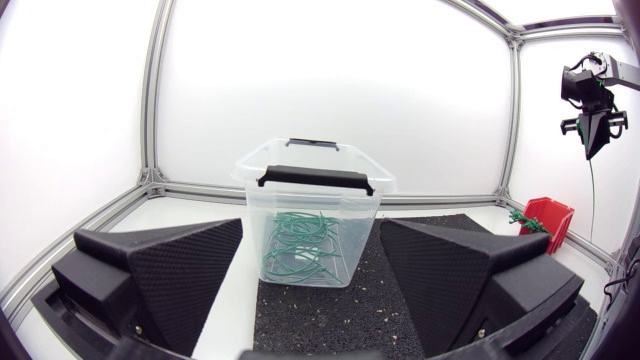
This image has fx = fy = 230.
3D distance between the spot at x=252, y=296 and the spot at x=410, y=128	62 cm.
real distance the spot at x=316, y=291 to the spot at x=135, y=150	58 cm.
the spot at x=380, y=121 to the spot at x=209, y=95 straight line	49 cm.
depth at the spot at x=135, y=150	50 cm.
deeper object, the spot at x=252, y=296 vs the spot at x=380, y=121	The spot at x=380, y=121.
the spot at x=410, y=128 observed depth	65 cm.
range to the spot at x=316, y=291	29 cm.
